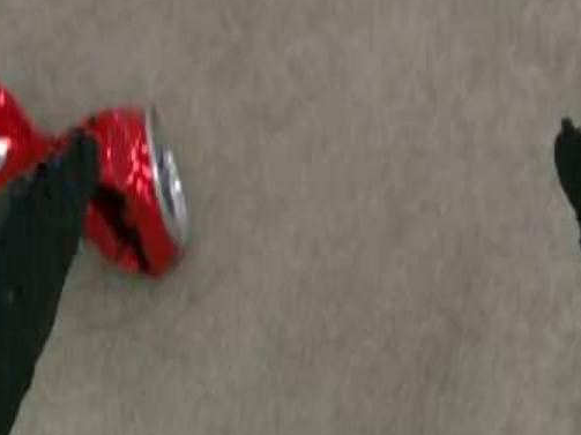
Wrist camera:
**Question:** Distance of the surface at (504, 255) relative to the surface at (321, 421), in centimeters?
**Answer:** 11.0 centimeters.

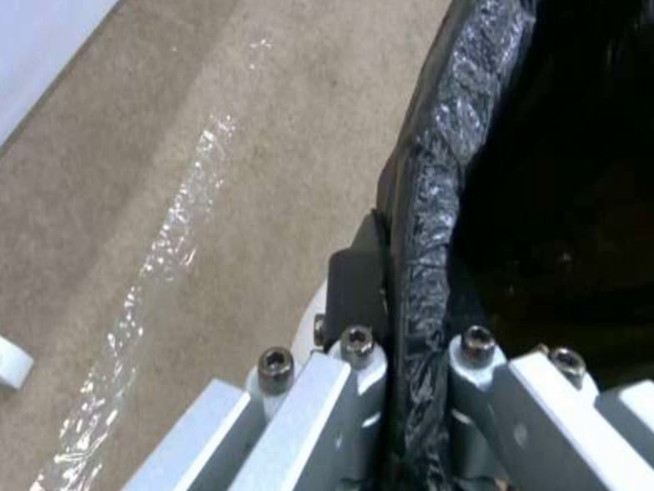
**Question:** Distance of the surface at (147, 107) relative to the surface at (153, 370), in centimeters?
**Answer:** 29.0 centimeters.

